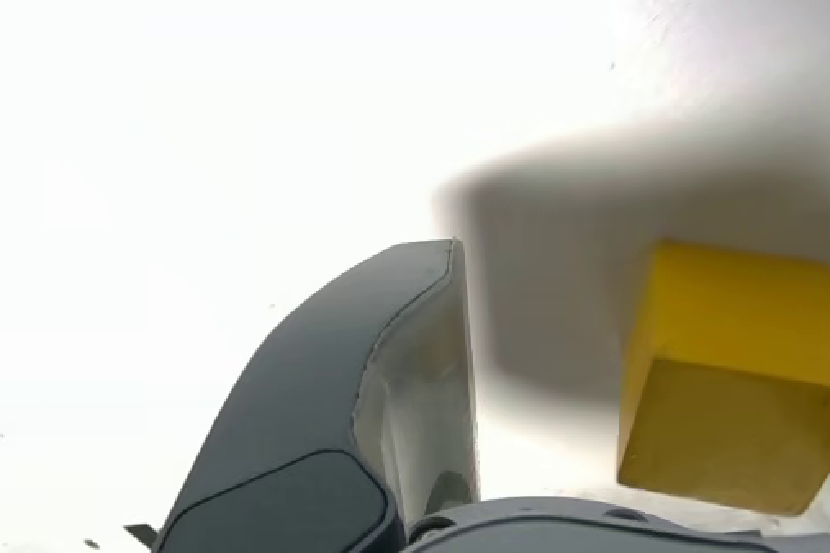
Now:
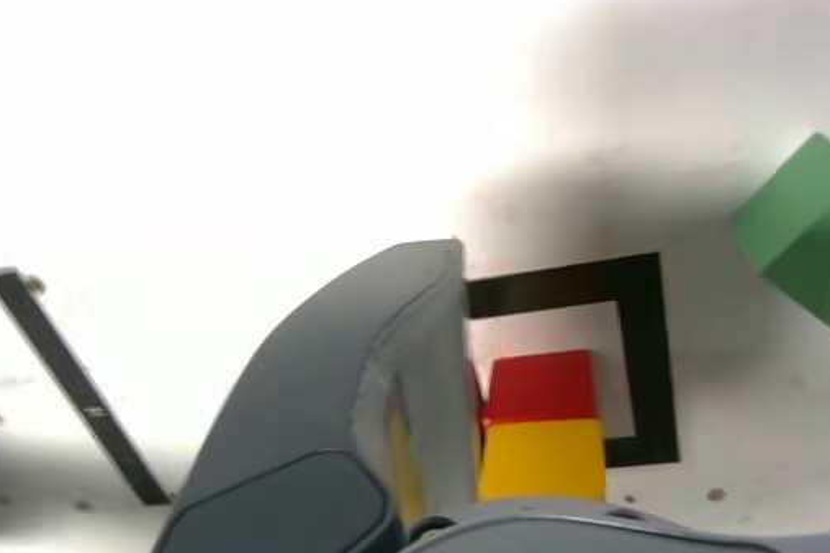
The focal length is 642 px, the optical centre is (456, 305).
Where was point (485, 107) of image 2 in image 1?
[531, 423]
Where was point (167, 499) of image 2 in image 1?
out of view
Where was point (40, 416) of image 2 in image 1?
out of view
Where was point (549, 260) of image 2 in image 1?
hidden
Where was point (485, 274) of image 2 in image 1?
hidden
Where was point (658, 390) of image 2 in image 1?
out of view
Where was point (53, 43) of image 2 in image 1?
[121, 386]
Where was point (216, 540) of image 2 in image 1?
on the gripper
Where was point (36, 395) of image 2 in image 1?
out of view
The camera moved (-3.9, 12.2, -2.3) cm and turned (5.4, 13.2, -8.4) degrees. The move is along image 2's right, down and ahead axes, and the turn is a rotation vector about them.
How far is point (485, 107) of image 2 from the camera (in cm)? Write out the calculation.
Same point in image 1: (531, 423)
Lens distortion: small
Without the rotation = (531, 423) rotated by (-5.4, -13.2, 8.4) degrees = (360, 486)
Shift in y = 486 − 107 = 379 px
Pixels from centre = 486 − 305 = 181 px
Depth = (focal length × move down − pixels from centre × move ahead) / shift = (642 × 12.2 − 181 × (-2.3)) / 379 = (7832.4 − (-416.3)) / 379 = 8248.7 / 379 = 21.8 cm
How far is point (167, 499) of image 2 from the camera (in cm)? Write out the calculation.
Same point in image 1: out of view, so can't triangulate
Depth by eye ≈ 34.7 cm
